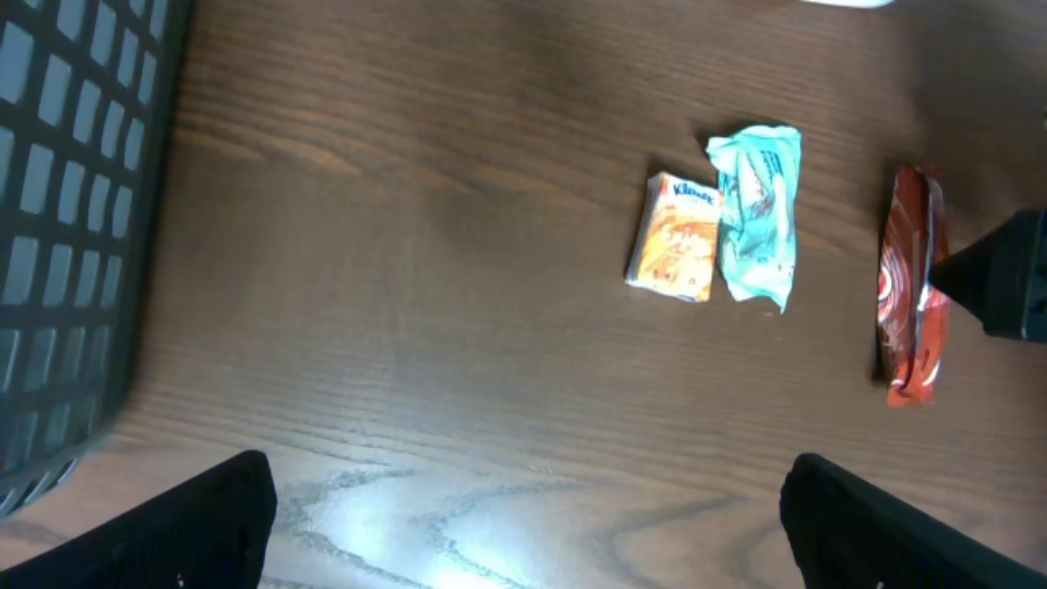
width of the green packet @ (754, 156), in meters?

0.046 m.

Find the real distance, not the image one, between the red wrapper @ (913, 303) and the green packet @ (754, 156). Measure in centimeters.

16.2 cm.

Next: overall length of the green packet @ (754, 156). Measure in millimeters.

110 mm.

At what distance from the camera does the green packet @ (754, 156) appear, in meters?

0.336 m.

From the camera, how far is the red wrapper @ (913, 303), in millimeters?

370 mm.

